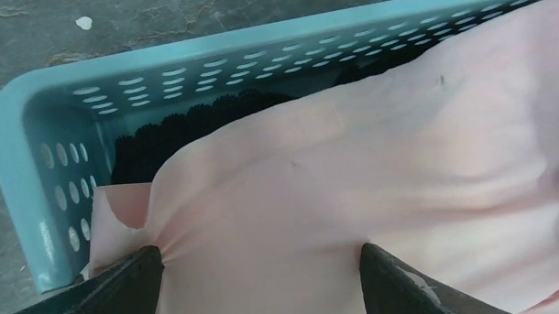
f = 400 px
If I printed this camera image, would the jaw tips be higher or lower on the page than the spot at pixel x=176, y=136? lower
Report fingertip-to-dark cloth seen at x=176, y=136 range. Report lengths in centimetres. 8.4 centimeters
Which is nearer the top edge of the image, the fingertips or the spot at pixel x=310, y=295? the fingertips
